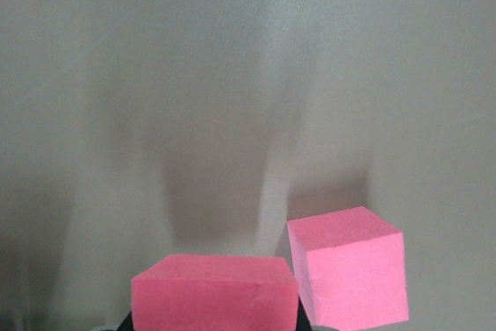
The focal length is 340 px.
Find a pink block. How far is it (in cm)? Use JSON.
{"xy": [348, 252], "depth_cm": 19.8}
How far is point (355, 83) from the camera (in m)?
0.237
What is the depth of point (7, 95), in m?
0.225
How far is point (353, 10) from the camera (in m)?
0.227
